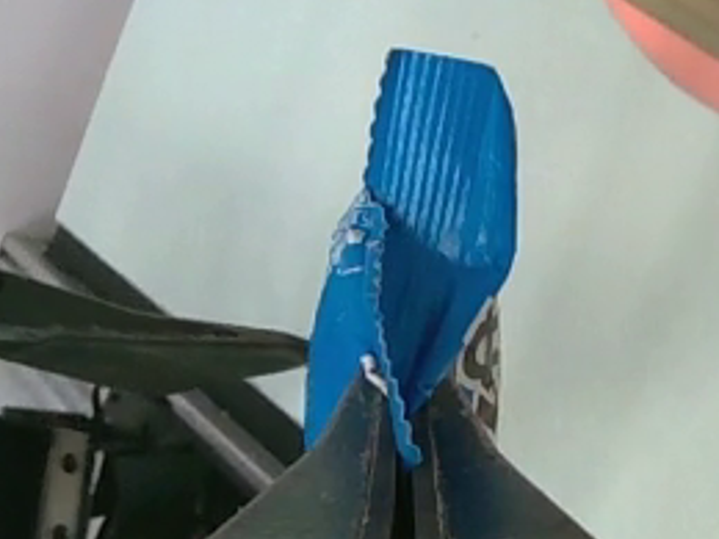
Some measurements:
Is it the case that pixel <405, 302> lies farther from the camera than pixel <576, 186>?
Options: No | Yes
No

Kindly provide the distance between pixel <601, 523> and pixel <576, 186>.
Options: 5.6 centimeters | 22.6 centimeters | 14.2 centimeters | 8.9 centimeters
14.2 centimeters

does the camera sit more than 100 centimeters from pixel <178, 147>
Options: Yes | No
No

